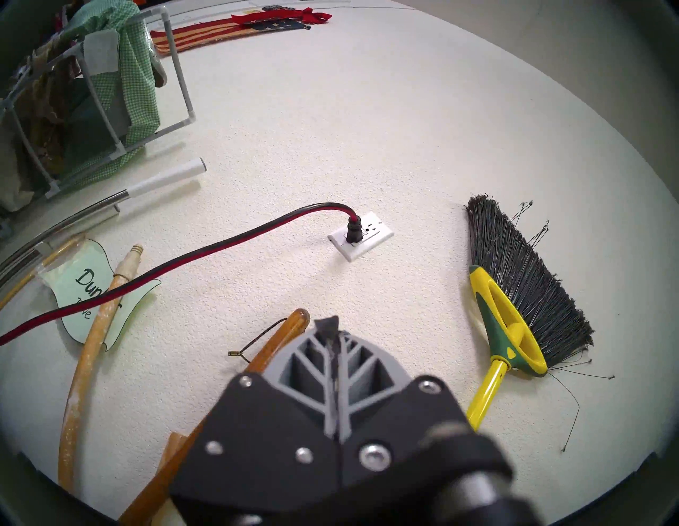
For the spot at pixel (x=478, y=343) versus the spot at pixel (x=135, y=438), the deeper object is the spot at pixel (x=478, y=343).
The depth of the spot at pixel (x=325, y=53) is 92.4 cm.
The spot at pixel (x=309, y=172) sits 56.2 cm from the camera.
